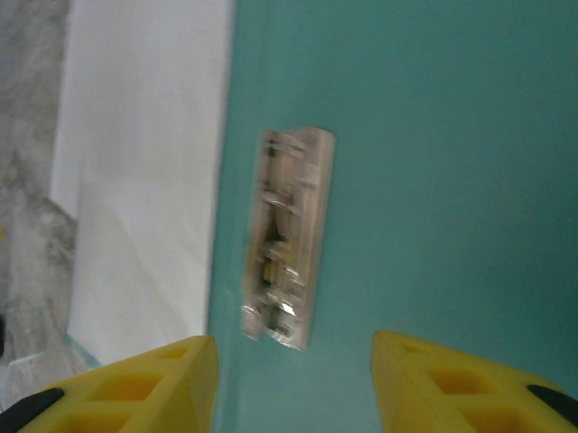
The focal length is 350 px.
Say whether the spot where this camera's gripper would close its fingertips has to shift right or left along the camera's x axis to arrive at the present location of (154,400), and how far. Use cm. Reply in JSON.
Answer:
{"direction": "left", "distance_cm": 2.4}

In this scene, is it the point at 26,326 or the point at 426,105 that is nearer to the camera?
the point at 426,105

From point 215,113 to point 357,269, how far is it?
0.406ft

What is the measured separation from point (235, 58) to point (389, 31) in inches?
3.60

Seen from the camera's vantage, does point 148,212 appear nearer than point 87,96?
Yes

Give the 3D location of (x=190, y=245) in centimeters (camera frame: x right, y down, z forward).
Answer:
(-6.2, 1.8, 22.0)

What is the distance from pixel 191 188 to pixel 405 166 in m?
0.14

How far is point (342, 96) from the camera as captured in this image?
14.9 centimetres

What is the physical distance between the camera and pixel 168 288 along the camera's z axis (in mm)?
235

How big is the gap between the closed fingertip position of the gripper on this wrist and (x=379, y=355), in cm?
2.2

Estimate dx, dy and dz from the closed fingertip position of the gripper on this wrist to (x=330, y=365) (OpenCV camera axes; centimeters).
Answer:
(1.6, 2.9, 5.9)

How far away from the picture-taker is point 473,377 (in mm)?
70

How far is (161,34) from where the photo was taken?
0.24 m

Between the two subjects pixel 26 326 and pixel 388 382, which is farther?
pixel 26 326

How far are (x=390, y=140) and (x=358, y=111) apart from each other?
20 millimetres

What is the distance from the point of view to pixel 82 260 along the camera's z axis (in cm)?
33.4

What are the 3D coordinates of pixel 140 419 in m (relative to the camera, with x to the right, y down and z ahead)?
(-0.024, 0.032, 0.055)

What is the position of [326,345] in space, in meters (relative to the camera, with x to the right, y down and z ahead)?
(0.016, 0.056, 0.154)

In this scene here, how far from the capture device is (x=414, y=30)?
129 mm

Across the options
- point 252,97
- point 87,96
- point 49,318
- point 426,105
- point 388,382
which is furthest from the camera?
point 49,318

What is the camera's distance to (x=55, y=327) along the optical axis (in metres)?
0.39

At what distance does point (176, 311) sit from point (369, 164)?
160 millimetres

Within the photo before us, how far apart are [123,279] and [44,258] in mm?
207

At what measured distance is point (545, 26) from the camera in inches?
4.11

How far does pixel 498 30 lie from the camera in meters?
0.11

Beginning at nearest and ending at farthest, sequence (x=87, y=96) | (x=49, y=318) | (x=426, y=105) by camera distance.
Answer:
(x=426, y=105)
(x=87, y=96)
(x=49, y=318)

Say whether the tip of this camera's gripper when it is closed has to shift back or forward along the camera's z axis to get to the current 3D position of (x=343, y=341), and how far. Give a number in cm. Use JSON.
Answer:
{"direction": "forward", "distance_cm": 5.5}
